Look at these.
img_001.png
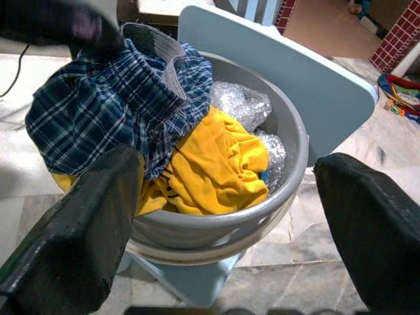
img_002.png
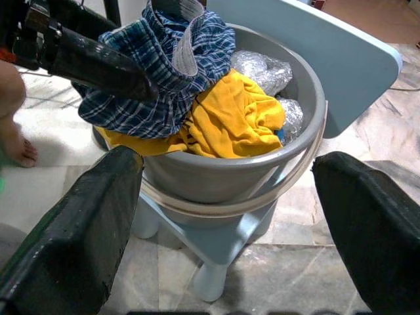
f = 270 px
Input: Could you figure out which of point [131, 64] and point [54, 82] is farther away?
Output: Probably point [54, 82].
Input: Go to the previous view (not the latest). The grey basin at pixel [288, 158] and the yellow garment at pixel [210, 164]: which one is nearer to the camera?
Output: The yellow garment, it seems.
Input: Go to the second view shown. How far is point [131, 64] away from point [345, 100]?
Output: 15.8 in
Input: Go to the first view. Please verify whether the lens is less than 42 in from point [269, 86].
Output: yes
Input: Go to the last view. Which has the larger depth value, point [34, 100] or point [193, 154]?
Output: Point [34, 100] is more distant.
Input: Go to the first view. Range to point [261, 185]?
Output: About 12.9 in from the camera.
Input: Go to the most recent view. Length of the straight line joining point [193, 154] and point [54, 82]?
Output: It comes to 45.8 in.
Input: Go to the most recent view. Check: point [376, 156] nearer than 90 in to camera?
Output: yes
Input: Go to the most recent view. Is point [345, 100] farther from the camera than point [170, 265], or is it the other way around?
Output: Point [170, 265] is the farther one.
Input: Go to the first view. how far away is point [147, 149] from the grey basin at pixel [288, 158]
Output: About 8.7 in, straight-line.
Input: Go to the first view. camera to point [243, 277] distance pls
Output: The camera is 32.8 in from point [243, 277].
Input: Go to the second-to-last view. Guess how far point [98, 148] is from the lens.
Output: 9.0 in, roughly.
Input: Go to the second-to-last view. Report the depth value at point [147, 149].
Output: Its depth is about 9.9 in.
